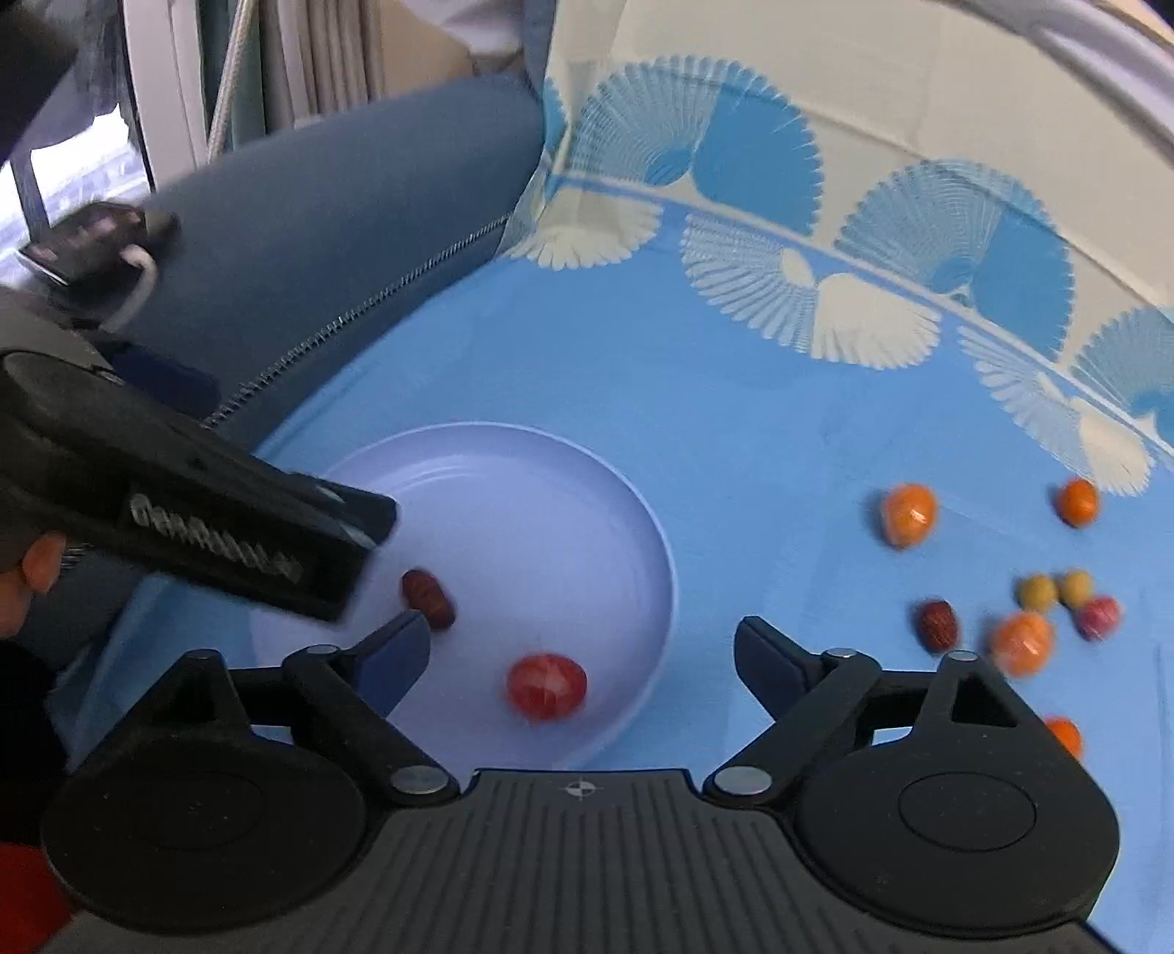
1. If the wrist camera were rolled a full turn about its viewing axis before the shot, which side of the orange at pixel column 910, row 508 would the red fruit at pixel column 544, row 684 appear on, left or right?
left
2. Cutting a strip off one side of this photo to lose the orange at pixel column 910, row 508 but keep the red fruit at pixel column 544, row 684, which side should I cut, left or right?
right
